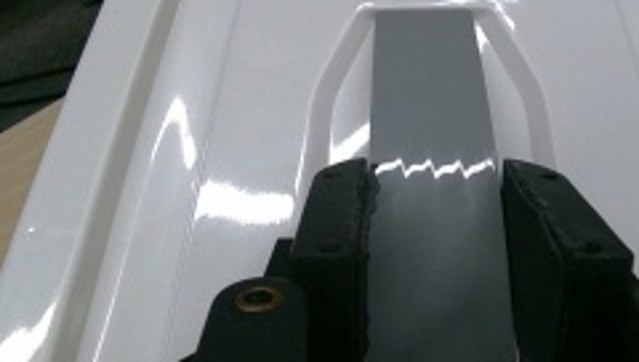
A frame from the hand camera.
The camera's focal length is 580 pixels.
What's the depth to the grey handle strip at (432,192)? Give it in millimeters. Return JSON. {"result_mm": 113}
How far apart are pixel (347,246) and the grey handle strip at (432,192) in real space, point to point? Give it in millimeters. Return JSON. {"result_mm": 38}
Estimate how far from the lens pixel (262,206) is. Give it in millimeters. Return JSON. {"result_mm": 157}
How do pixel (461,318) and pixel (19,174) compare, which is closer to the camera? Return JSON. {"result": "pixel (461,318)"}
